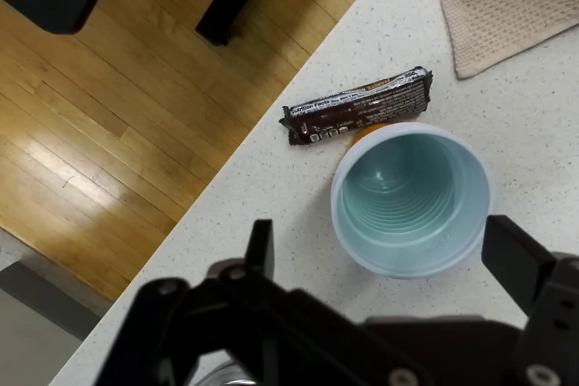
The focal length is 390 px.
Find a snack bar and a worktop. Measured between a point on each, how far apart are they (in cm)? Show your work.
Snack bar: at (358, 106), depth ≈ 31.9 cm
Worktop: at (559, 128), depth ≈ 34.5 cm
Difference across the image ≈ 18.0 cm
Depth difference = 34.5 − 31.9 = 2.6 cm
Total distance = √(difference across the image² + depth difference²) = √(18.0² + 2.6²) = 18.2 cm
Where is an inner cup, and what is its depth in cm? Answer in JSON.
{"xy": [409, 201], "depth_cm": 32.4}
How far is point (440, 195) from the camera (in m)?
0.286
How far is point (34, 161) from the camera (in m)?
1.222
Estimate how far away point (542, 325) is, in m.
0.084
